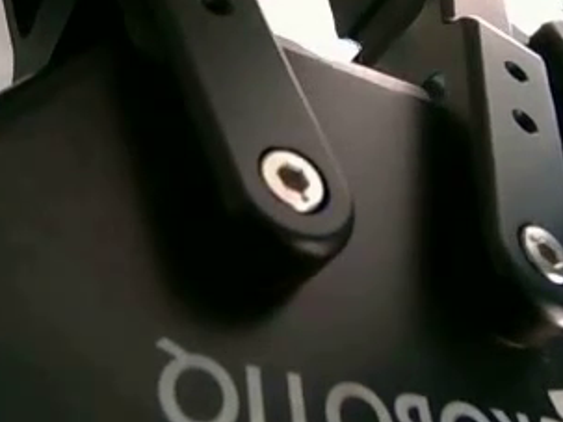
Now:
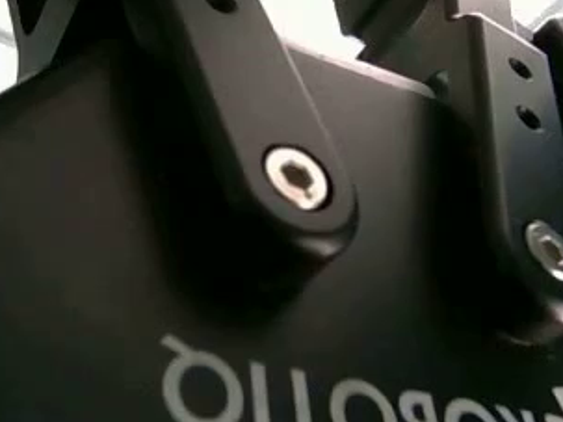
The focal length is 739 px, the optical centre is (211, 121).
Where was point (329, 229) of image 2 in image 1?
on the gripper
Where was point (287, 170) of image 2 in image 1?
moved
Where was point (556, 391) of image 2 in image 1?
on the gripper
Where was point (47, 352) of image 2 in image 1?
on the gripper
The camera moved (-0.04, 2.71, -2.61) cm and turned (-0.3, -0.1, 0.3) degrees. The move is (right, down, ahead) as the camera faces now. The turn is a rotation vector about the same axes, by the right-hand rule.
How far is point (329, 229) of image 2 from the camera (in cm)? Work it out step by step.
Same point in image 1: it moves with the camera, so can't triangulate
Depth ≈ 7.2 cm
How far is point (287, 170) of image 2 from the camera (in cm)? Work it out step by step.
Same point in image 1: it moved, so can't triangulate
Depth ≈ 7.7 cm
